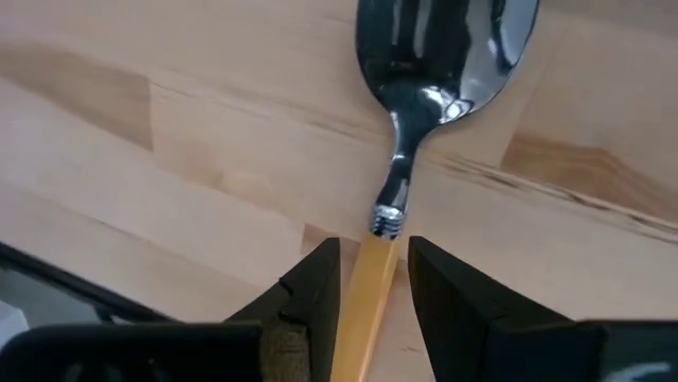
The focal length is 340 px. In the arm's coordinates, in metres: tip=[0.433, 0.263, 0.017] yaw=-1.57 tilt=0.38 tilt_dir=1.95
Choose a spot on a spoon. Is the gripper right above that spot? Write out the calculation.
Spoon: at (394, 202)
Where the gripper would land: (388, 229)
Offset right in the picture ≈ 0.001 m
Offset up in the picture ≈ 0.010 m
Picture right, in the arm's axes = (cos(yaw), sin(yaw)) = (cos(-1.57), sin(-1.57)) = (0.001, -1.000)
Picture up, in the arm's axes = (-sin(yaw), cos(yaw)) = (1.000, 0.001)
Move = offset right × picture right + offset up × picture up = 0.001 × (0.001, -1.000) + 0.010 × (1.000, 0.001) = (0.010, -0.001) m
Goal = tip + move = (0.433, 0.263) + (0.010, -0.001) = (0.443, 0.262) m
Length of the move = √(0.010² + (-0.001)²) = 0.010 m
Lined up (within 0.02 m)? 0.010 < 0.02, so yes
